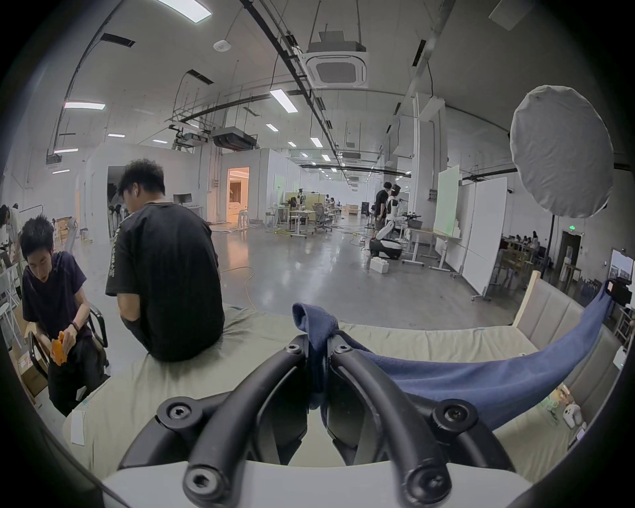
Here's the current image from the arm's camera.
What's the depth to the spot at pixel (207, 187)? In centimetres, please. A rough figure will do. 603cm
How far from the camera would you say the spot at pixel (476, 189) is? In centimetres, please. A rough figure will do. 239cm
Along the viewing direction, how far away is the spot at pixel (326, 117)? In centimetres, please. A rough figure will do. 609cm
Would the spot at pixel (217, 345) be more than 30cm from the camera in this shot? yes
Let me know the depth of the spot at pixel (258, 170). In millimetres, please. 6336mm
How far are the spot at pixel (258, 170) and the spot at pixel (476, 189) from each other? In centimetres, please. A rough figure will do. 664cm
